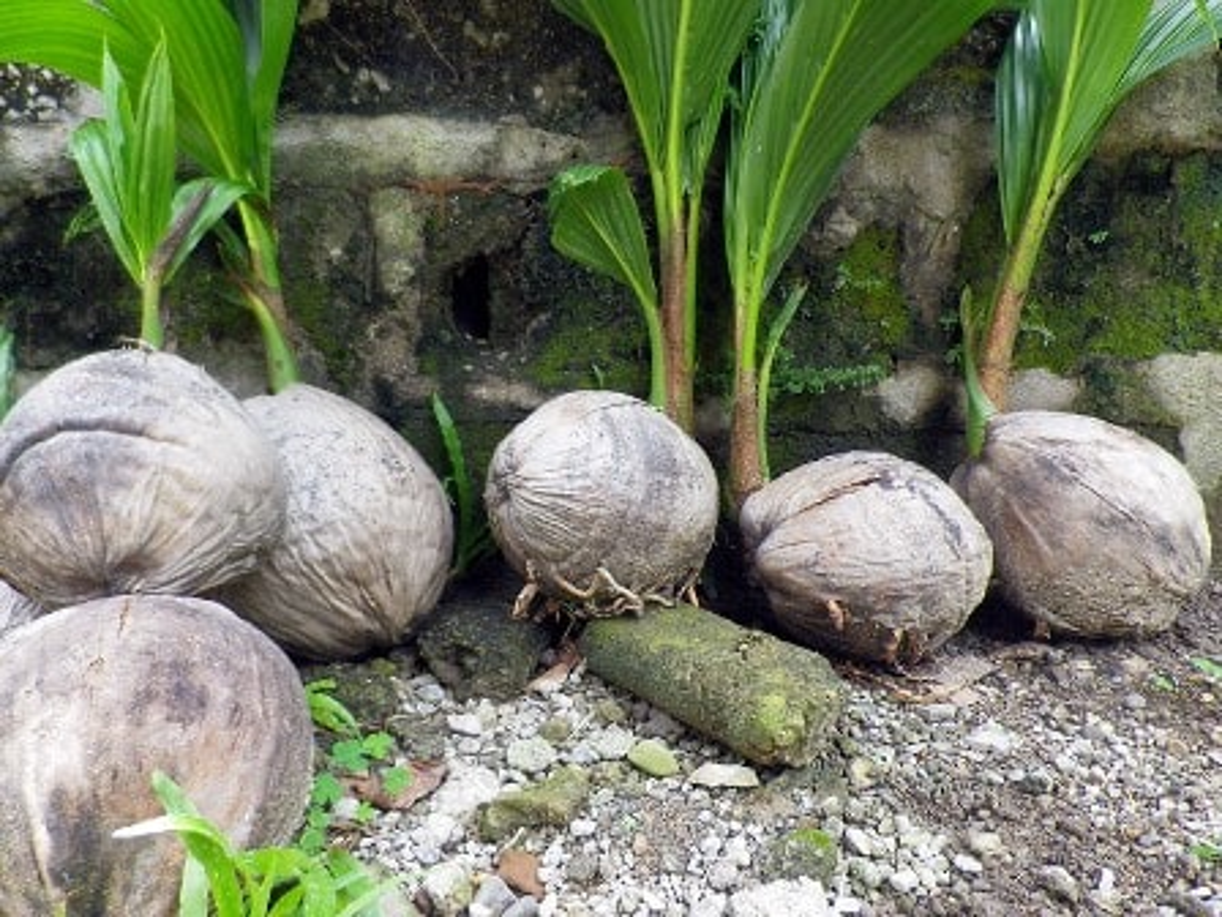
the coconut @ (345, 530) distance from lens: 4.8 ft
the mossy log @ (721, 680) z-depth: 4.6 ft
the small stone @ (535, 803) camera range: 4.4 ft
d(the small stone @ (535, 803), the mossy log @ (721, 680)): 0.6 ft
larger camera distance the spot at (143, 716) or the spot at (939, 743): the spot at (939, 743)
the spot at (143, 716) distance from the coconut @ (345, 530): 1.0 ft
viewer distance to the spot at (928, 574): 4.9 ft
